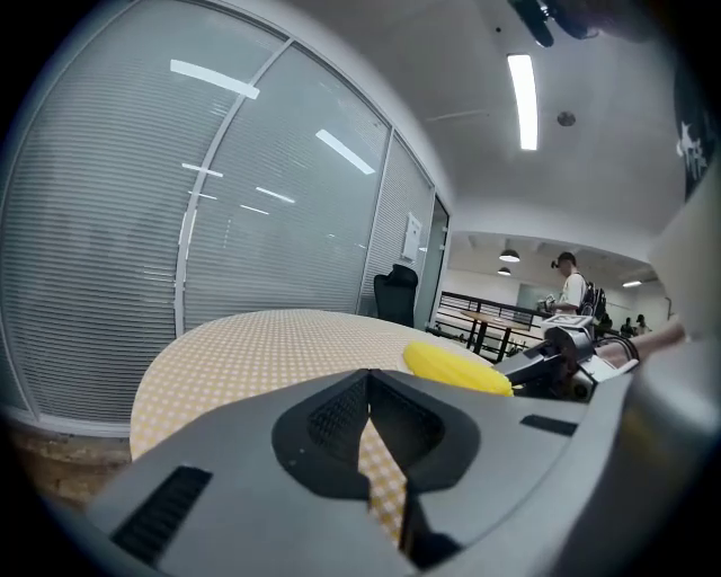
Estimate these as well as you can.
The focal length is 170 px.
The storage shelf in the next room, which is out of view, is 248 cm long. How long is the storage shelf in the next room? The storage shelf is 248 cm long.
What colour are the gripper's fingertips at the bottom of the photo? The gripper's fingertips are black.
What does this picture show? It is a wide-angle view from a gripper over a table with a checked cover, in a bright indoor space with glass partitions and people in the background.
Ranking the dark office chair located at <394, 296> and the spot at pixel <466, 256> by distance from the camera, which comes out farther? spot at pixel <466, 256>
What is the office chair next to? The glass partition wall
